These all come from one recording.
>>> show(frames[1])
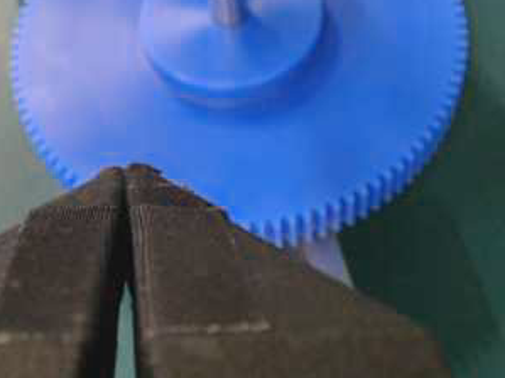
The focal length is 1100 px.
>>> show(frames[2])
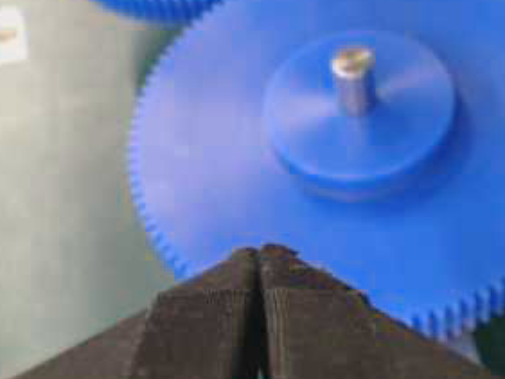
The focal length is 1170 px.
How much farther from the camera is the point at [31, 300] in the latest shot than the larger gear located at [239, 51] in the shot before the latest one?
6.9 centimetres.
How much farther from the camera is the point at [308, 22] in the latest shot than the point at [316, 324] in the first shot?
29.6 centimetres.
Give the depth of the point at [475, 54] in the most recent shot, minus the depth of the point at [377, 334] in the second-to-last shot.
27.9 centimetres.
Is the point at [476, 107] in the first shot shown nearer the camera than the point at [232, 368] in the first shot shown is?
No.
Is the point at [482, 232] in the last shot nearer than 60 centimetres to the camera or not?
Yes.
